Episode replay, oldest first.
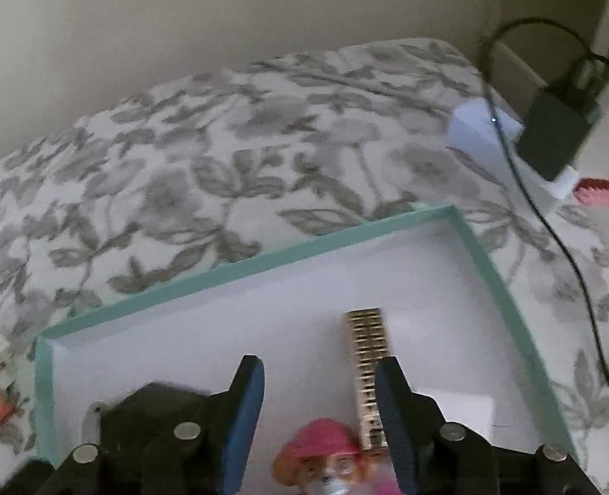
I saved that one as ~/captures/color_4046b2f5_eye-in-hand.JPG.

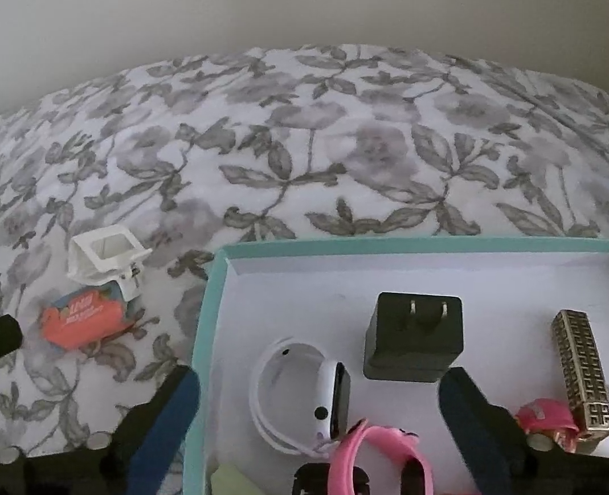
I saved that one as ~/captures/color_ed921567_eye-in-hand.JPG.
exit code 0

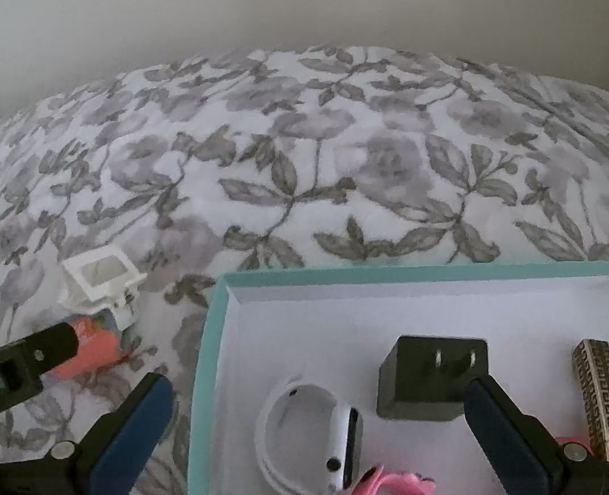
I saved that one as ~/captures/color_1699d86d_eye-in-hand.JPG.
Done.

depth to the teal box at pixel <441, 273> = 16.9cm
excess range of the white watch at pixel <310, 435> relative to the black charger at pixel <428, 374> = 3.4cm
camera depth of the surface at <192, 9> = 36.8cm
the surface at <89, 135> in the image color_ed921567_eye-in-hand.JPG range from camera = 34.4cm
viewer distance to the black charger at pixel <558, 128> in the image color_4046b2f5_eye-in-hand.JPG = 17.9cm
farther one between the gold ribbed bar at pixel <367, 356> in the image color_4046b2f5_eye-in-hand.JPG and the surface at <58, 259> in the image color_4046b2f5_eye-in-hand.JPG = The surface at <58, 259> in the image color_4046b2f5_eye-in-hand.JPG
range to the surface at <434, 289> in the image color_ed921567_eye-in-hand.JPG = 19.6cm
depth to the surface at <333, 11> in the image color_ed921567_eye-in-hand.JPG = 37.5cm
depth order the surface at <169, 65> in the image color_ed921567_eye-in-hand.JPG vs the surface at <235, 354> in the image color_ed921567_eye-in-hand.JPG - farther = The surface at <169, 65> in the image color_ed921567_eye-in-hand.JPG
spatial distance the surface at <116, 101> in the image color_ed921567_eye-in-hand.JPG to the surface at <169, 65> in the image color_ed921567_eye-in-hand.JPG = 8.7cm
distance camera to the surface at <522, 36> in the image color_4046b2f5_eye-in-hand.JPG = 34.1cm
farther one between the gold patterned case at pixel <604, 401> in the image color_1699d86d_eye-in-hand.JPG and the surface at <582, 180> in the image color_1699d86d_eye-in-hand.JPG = The surface at <582, 180> in the image color_1699d86d_eye-in-hand.JPG
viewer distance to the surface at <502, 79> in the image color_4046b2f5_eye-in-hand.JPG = 39.3cm
